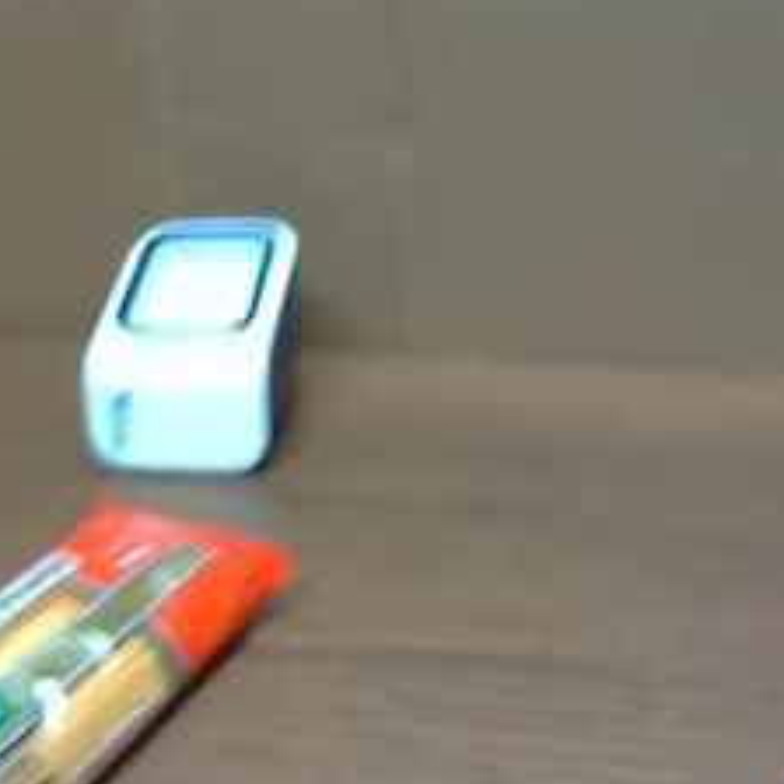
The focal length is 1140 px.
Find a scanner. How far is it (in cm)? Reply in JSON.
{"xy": [190, 344], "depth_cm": 54.4}
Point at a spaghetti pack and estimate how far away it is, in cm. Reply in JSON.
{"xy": [1, 722], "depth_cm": 34.6}
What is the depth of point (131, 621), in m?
0.39
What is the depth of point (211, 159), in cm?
66.6
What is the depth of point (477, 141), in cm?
60.5
